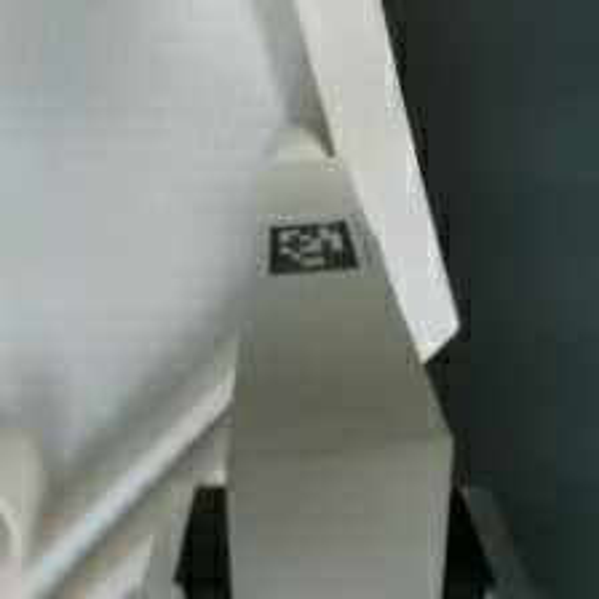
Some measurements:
**Figure out whether the surface at (570, 413) or the surface at (148, 33) is nearer the camera.
[A] the surface at (570, 413)
[B] the surface at (148, 33)**
B

**Figure out whether the surface at (172, 30) or the surface at (493, 263) is nearer the camera.
[A] the surface at (172, 30)
[B] the surface at (493, 263)**
A

**Is the separation between the surface at (36, 560) and the camera under 8 cm?
[A] No
[B] Yes**
A

**Say the depth of the surface at (453, 212).
[A] 9.4 cm
[B] 19.8 cm**
B

**Estimate how far from the lens the surface at (480, 306) is.
[A] 41.9 cm
[B] 20.8 cm
[C] 59.4 cm
[D] 29.5 cm**
B

**Estimate how far the surface at (148, 33) lies from the surface at (172, 30) in the physical scene. Answer in cm.**
1.0 cm

